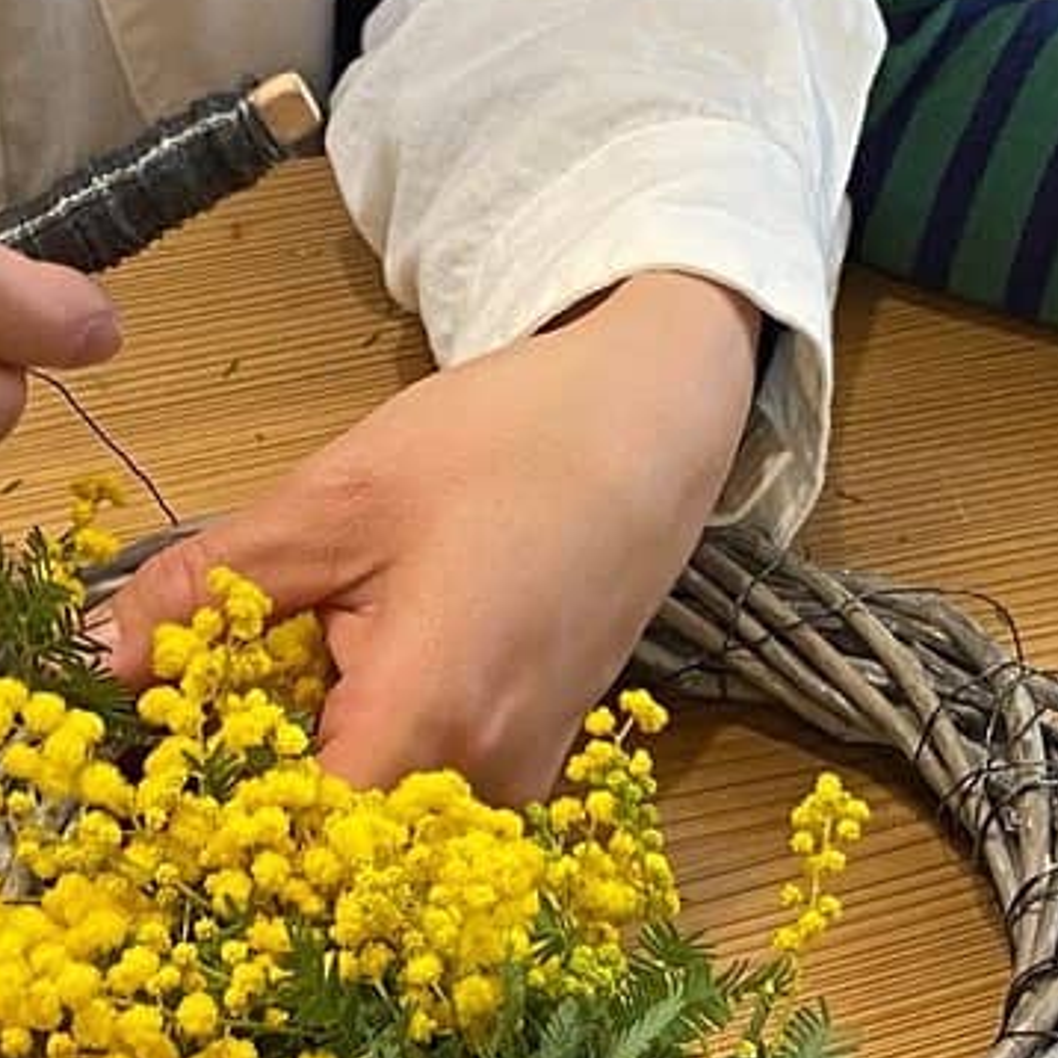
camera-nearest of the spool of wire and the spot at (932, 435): the spool of wire
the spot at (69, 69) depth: 90.9 centimeters
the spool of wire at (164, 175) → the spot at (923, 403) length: 19.1 centimeters
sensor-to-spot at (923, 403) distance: 85.7 centimeters
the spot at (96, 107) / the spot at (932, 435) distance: 21.0 centimeters
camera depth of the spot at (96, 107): 92.3 centimeters
